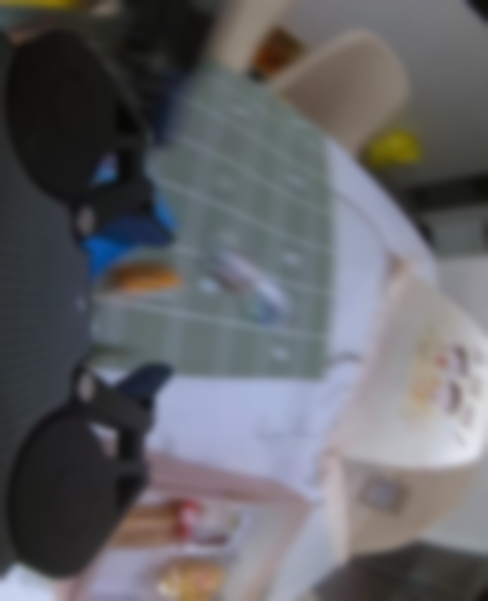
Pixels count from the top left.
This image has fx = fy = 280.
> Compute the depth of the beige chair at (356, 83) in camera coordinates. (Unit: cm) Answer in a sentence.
It's roughly 59.2 cm from the lens.
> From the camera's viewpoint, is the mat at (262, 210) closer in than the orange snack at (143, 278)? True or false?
False.
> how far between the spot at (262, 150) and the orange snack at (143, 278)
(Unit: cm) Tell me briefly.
~19.0 cm
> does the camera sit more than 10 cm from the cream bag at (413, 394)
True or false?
True.
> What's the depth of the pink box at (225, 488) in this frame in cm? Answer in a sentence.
I'd estimate 17.3 cm.
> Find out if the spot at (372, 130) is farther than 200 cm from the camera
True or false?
False.
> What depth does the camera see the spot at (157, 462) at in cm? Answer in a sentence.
It's 16.7 cm away.
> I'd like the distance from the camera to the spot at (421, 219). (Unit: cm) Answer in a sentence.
It's about 282.1 cm away.
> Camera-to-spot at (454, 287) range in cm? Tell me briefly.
122.7 cm.
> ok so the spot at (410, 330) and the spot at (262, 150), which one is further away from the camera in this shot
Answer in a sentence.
The spot at (410, 330) lies farther out.
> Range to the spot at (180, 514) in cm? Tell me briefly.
Roughly 16.9 cm.
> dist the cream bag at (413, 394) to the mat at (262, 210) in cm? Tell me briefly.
About 33.0 cm apart.
